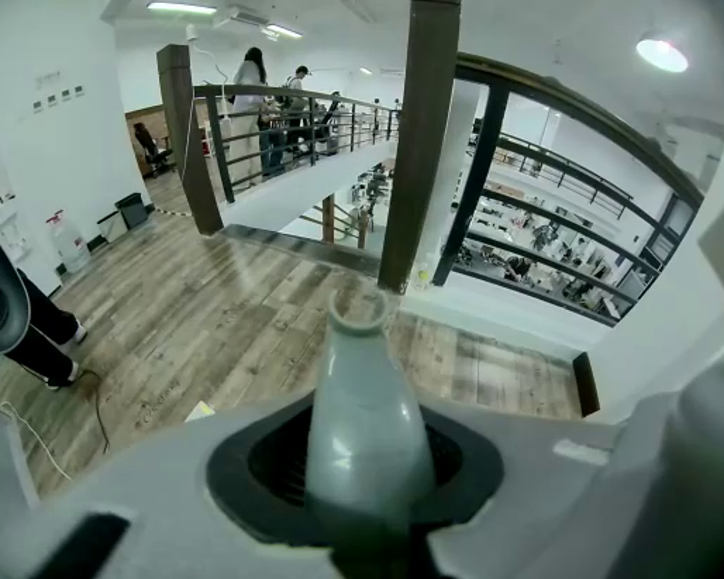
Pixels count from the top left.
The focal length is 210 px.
the surface at <350, 234> depth from viewpoint:
4.03 m
more distant: the surface at <266, 388> or the surface at <148, 251>:
the surface at <148, 251>
the surface at <227, 279> z-depth:
1.10 m
3D distance between the surface at <148, 251> and the surface at <227, 279>:
0.98 m
